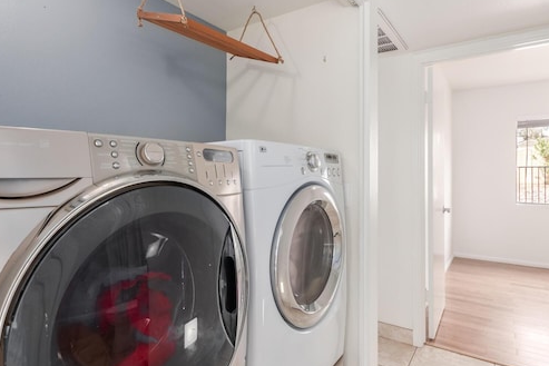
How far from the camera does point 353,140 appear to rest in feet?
5.14

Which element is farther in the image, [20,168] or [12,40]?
[12,40]

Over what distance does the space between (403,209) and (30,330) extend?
228 centimetres

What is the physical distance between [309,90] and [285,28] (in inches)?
17.4

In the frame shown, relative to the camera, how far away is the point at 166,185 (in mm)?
771

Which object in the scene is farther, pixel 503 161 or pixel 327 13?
pixel 503 161

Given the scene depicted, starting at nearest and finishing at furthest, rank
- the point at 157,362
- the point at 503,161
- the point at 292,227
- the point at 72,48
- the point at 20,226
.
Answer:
the point at 20,226, the point at 157,362, the point at 292,227, the point at 72,48, the point at 503,161

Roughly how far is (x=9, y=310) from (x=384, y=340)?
2.46 metres

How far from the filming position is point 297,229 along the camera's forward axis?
1.21 metres

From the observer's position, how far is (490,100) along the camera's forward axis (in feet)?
14.8

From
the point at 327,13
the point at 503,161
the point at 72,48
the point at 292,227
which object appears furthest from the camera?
the point at 503,161

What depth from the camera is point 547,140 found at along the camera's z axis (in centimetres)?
429

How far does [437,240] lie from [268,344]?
206 centimetres

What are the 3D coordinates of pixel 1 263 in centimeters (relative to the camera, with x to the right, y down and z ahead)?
(-47, 14, 54)

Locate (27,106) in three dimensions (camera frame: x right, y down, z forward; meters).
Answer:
(-0.99, -0.31, 1.24)

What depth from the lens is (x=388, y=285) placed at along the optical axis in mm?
2404

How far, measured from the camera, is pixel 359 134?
1542mm

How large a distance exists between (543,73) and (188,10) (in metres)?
4.37

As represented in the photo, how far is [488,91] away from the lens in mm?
4514

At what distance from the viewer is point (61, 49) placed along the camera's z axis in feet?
4.33

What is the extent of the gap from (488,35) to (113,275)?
256 cm

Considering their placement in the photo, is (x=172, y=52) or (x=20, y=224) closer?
(x=20, y=224)

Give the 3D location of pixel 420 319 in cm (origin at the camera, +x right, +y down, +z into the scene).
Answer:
(106, 99, 229)
